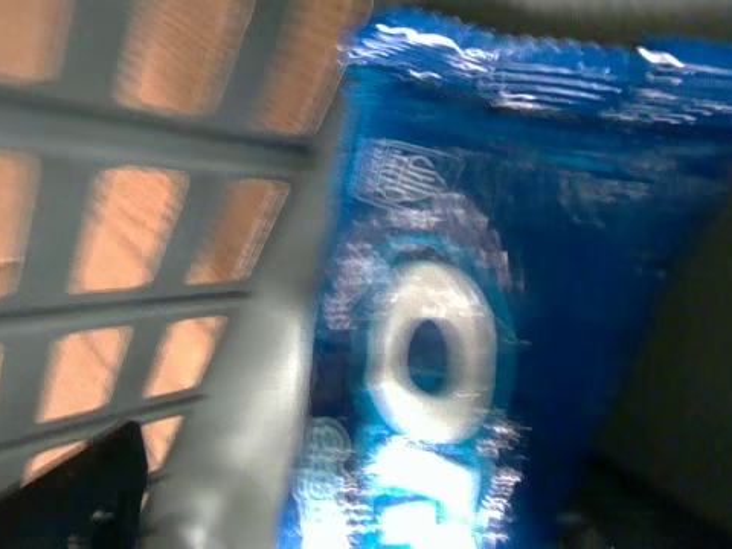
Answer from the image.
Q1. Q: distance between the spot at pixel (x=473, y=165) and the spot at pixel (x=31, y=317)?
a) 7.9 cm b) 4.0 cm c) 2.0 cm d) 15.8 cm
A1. a

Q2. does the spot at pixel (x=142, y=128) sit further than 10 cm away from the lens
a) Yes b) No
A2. b

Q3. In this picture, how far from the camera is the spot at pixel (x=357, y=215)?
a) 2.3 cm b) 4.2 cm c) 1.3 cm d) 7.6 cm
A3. d

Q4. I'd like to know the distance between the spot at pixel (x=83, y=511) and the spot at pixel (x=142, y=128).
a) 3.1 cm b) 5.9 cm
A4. b

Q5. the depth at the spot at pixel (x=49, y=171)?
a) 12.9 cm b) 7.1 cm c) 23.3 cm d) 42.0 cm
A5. b

